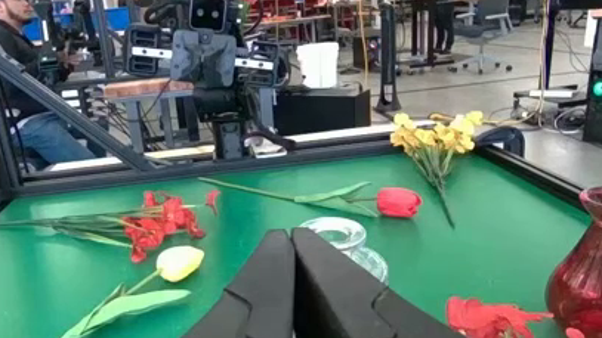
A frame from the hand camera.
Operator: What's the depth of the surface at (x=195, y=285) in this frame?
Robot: 0.450 m
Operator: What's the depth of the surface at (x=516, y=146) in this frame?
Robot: 0.770 m
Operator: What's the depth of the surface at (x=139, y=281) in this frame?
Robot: 0.462 m
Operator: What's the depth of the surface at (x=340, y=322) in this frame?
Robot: 0.066 m
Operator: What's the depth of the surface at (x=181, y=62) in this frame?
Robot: 0.559 m
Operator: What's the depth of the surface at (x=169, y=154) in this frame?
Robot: 0.863 m
